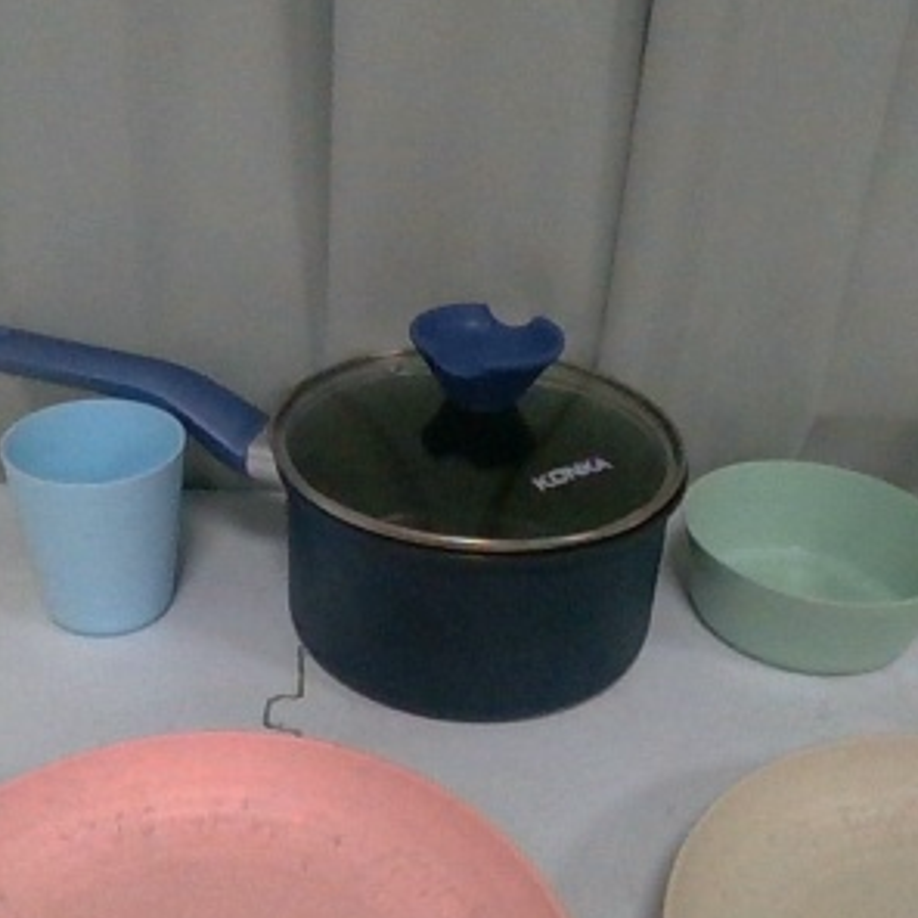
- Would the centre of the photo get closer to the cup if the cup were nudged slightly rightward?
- yes
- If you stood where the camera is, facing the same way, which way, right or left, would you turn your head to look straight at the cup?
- left
